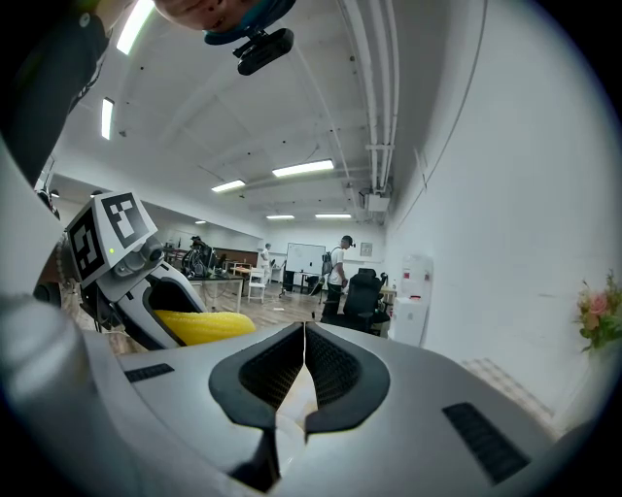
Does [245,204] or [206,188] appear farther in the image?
[245,204]

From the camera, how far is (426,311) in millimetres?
1099

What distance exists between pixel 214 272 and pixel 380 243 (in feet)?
14.537

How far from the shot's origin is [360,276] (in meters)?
1.948

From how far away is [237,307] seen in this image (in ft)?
7.338

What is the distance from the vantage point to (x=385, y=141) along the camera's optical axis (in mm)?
1506

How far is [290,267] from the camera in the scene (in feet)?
14.115

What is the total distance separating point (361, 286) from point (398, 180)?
2.422 m

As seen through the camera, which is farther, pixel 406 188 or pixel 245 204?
pixel 245 204

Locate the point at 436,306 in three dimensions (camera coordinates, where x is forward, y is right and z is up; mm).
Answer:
(956, 1074, -486)

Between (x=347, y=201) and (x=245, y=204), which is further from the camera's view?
(x=245, y=204)

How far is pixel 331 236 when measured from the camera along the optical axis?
4.670 m

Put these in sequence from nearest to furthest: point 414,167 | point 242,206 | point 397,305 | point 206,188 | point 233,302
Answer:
1. point 397,305
2. point 414,167
3. point 233,302
4. point 206,188
5. point 242,206

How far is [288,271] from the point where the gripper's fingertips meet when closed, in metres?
4.322

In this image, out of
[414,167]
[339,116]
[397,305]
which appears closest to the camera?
[397,305]

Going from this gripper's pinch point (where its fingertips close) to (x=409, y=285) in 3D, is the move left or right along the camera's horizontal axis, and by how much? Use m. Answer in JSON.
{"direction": "right", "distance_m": 1.002}

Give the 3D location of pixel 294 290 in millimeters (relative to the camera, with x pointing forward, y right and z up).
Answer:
(5008, -504, -1478)

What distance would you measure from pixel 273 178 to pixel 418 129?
343.8 centimetres

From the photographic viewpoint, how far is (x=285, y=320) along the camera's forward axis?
2.521 m

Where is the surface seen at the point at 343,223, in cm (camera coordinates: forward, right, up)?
(465.6, 111.4, 81.5)

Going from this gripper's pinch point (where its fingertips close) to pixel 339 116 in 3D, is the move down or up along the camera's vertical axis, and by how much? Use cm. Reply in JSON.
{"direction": "up", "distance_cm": 227.8}

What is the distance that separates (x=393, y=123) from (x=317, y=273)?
11.906ft

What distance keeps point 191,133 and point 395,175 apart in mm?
4706

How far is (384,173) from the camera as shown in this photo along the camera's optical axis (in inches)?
84.31

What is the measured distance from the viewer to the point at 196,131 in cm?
216.8

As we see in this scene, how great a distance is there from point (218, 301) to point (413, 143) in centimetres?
461.0

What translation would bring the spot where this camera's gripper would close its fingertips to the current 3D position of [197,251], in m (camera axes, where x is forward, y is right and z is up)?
(1.568, -1.475, 0.011)
